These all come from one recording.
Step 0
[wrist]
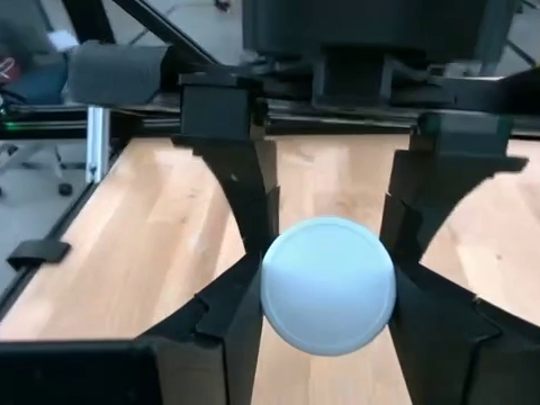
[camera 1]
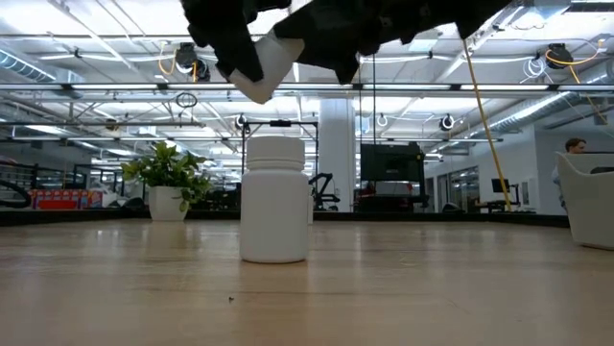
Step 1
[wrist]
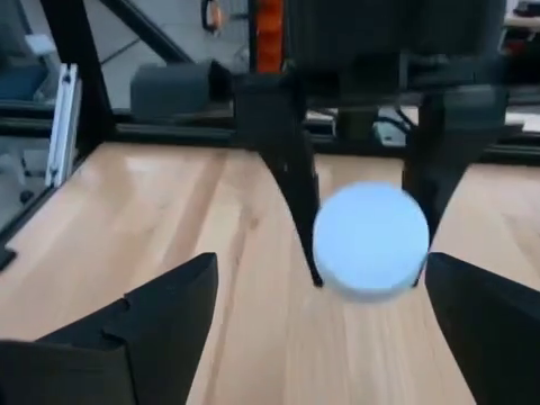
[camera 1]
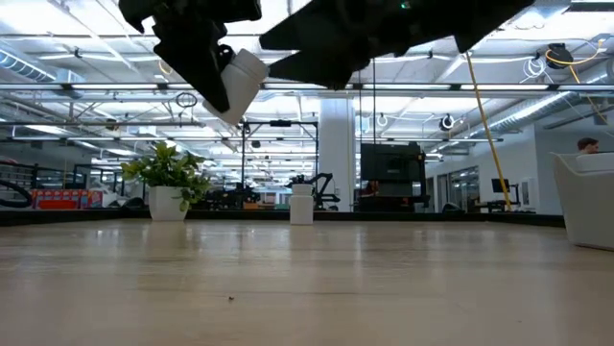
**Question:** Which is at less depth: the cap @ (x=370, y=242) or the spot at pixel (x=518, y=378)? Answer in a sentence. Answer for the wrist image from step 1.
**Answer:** Between the cap @ (x=370, y=242) and the spot at pixel (x=518, y=378), the one that comes first in depth is the spot at pixel (x=518, y=378).

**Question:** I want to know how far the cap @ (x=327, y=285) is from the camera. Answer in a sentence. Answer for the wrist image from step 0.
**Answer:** Looking through the camera, the cap @ (x=327, y=285) is about 8.9 centimeters away.

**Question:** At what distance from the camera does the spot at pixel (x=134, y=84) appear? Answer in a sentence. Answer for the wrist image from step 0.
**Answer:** The spot at pixel (x=134, y=84) appears at a camera distance of 11.5 centimeters.

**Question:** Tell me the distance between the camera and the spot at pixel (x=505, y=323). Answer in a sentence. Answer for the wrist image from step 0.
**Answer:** The camera depth at the spot at pixel (x=505, y=323) is 6.1 centimeters.

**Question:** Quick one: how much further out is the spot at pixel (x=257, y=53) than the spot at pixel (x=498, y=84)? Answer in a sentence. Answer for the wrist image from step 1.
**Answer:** The distance from the camera to the spot at pixel (x=257, y=53) minus the distance to the spot at pixel (x=498, y=84) comes out to 215.2 centimeters.

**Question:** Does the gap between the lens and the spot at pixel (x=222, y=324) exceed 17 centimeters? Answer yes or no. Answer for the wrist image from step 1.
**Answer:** Yes.

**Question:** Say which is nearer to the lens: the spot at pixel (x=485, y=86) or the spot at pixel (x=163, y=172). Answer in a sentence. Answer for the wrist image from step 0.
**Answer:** Between the spot at pixel (x=163, y=172) and the spot at pixel (x=485, y=86), the nearer to the camera turns out to be the spot at pixel (x=485, y=86).

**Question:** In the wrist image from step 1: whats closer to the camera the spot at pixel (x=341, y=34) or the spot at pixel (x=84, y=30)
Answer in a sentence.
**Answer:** When the spot at pixel (x=341, y=34) and the spot at pixel (x=84, y=30) are compared by distance to the camera, the closer is the spot at pixel (x=341, y=34).

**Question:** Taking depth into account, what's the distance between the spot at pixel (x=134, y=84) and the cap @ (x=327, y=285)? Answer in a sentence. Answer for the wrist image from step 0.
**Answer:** The segment joining the spot at pixel (x=134, y=84) and the cap @ (x=327, y=285) has a length of 8.4 centimeters.

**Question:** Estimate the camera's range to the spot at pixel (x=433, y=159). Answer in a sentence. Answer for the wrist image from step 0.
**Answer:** The camera depth at the spot at pixel (x=433, y=159) is 11.9 centimeters.

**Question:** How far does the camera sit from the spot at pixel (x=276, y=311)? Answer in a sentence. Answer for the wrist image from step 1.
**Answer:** Along the camera's viewing axis, the spot at pixel (x=276, y=311) is 30.0 centimeters out.

